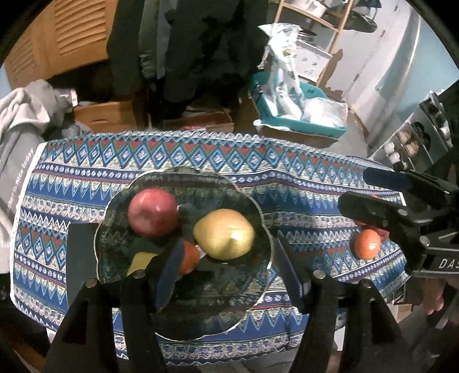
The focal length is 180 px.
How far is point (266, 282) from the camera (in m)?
0.20
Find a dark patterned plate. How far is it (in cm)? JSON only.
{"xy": [215, 296], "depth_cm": 22.7}
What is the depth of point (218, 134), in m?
0.34
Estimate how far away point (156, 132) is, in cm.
30.8
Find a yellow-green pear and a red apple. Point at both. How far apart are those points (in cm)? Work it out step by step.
Yellow-green pear: pixel (225, 233), depth ≈ 21.1 cm
Red apple: pixel (153, 212), depth ≈ 21.0 cm
Difference in the image plane ≈ 9.5 cm
Depth difference = 21.1 - 21.0 = 0.1 cm
Straight-line distance = √(difference in the image plane² + depth difference²) = √(9.5² + 0.1²) = 9.5 cm
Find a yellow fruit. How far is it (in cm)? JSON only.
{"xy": [140, 260], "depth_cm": 19.0}
